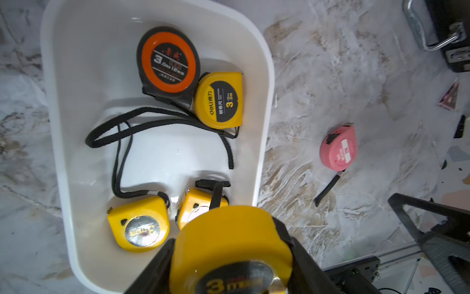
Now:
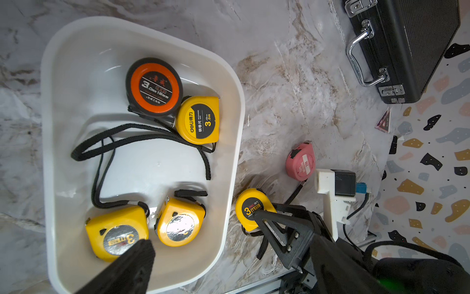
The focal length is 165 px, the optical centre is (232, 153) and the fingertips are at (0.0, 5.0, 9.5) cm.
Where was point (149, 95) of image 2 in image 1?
[163, 72]
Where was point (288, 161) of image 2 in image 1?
[324, 147]
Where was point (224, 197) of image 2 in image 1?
[250, 188]
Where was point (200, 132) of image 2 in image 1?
[220, 115]
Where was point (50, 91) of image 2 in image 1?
[53, 70]
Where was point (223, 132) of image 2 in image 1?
[247, 114]
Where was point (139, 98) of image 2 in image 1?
[152, 76]
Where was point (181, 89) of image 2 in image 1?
[198, 63]
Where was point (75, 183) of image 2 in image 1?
[94, 171]
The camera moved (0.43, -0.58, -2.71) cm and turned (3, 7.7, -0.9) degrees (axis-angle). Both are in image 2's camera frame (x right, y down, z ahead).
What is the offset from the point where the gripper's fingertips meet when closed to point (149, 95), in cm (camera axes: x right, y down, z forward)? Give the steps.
Match in image 1: (163, 72)
Lens distortion: small
Without the rotation = (163, 72) rotated by (-3, -7.7, 0.9) degrees = (139, 76)
Parallax in y = 76 - 95 = -19 px
Pixels from centre = 76 - 153 = -77 px
Depth = (focal length * move down - pixels from centre * move ahead) / parallax = (165 * (-0.58) - (-77) * (-2.71)) / (-19) = (-95.7 - 208.67) / (-19) = -304.37 / (-19) = 16.0 cm
Right of the camera: about -8.0 cm
Down from the camera: about -5.2 cm
From the fingertips = (right, down, depth) - fingertips = (-8.0, -5.2, 16.0) - (0.0, 5.0, 9.5) = (-8.0, -10.2, 6.5) cm
Between the fingers? no
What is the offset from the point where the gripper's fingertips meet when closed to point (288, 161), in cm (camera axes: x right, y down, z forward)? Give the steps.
Match in image 1: (324, 147)
Lens distortion: small
Without the rotation = (324, 147) rotated by (-3, -7.7, 0.9) degrees = (297, 157)
Parallax in x = 297 - 288 = 9 px, too small to triangulate
Depth by eye: about 30.7 cm
Right of the camera = (x - centre x) * depth / focal length = (288 - 232) * 30.7 / 165 = 10.4 cm
Down from the camera = (y - centre y) * depth / focal length = (161 - 153) * 30.7 / 165 = 1.5 cm
From the fingertips = (right, down, depth) - fingertips = (10.4, 1.5, 30.7) - (0.0, 5.0, 9.5) = (10.4, -3.5, 21.2) cm
Between the fingers? no
